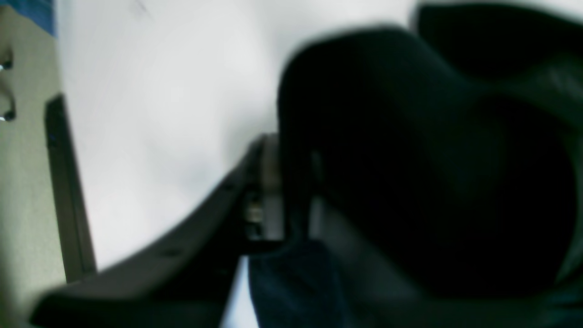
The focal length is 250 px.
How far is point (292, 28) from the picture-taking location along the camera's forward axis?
137 mm

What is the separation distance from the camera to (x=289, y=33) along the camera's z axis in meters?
0.137
